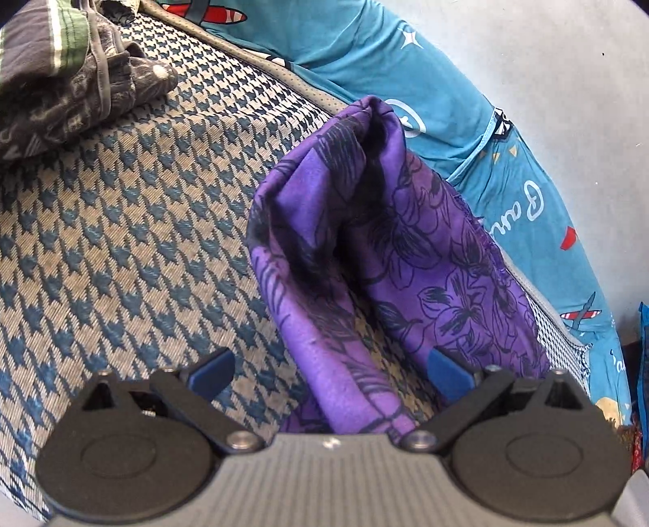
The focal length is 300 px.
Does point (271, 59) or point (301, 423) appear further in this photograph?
point (271, 59)

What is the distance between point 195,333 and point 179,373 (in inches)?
3.00

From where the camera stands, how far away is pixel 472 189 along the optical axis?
468mm

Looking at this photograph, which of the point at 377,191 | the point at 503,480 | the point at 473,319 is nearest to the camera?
the point at 503,480

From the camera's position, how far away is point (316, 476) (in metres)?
0.050

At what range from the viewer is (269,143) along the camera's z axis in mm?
277

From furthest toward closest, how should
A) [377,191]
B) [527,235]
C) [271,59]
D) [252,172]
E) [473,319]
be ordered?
1. [527,235]
2. [271,59]
3. [473,319]
4. [252,172]
5. [377,191]

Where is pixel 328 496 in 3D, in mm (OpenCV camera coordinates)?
(-1, 38, 44)

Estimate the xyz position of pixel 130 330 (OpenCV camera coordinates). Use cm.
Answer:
(-11.3, 2.9, 14.2)

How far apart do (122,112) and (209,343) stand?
0.199 metres

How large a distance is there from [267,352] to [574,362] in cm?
92.4

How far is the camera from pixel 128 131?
0.581 ft

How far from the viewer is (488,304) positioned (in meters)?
0.286

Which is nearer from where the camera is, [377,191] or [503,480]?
[503,480]

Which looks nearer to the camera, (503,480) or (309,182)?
(503,480)

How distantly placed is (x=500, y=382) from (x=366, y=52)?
0.439 meters

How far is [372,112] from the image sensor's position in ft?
0.633

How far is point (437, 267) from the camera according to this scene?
25.8cm

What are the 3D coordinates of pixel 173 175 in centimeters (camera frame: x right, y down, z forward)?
(-12.1, -8.1, 20.1)

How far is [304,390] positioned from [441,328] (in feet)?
0.471

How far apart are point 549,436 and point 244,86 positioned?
15.32 inches

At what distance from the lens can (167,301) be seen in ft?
0.538

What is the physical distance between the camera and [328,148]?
16.2cm
